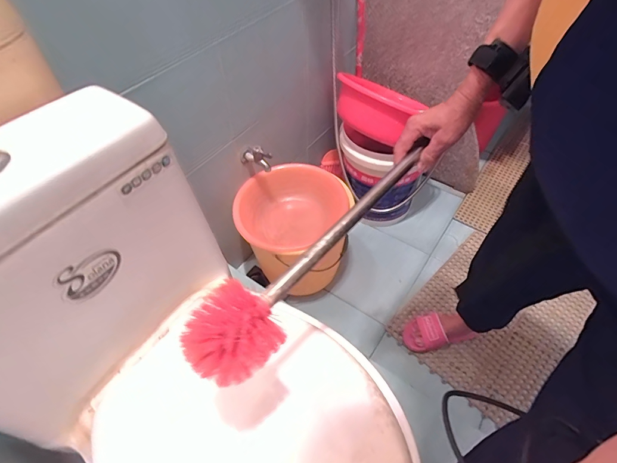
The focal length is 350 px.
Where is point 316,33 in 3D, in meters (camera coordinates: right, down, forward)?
(0.025, -0.586, 1.052)

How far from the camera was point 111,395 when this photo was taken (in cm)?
50.9

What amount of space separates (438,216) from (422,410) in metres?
0.71

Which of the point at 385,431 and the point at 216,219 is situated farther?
the point at 216,219

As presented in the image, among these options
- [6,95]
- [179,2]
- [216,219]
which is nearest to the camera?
[6,95]

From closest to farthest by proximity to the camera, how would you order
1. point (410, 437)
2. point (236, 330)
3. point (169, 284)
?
point (236, 330) → point (410, 437) → point (169, 284)

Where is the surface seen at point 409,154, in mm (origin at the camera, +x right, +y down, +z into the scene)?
(139, -106, 491)

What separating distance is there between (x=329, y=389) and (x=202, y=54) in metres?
0.71

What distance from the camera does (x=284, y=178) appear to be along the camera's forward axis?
1.13m

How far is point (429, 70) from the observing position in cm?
120.4

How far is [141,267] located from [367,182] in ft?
2.75

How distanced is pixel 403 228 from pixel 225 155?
0.71m

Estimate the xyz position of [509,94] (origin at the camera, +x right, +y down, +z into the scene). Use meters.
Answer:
(0.253, -0.172, 0.446)

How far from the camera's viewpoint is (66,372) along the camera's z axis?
47.3 centimetres

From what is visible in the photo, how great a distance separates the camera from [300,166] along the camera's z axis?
3.703 feet

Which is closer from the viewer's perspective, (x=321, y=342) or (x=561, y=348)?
(x=321, y=342)

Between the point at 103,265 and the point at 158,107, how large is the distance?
0.45 metres

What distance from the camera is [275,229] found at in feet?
3.58

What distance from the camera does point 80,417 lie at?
50.8cm

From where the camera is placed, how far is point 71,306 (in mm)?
438

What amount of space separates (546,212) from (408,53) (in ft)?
2.98

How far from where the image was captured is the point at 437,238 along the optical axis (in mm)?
1326

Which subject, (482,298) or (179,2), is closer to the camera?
(179,2)
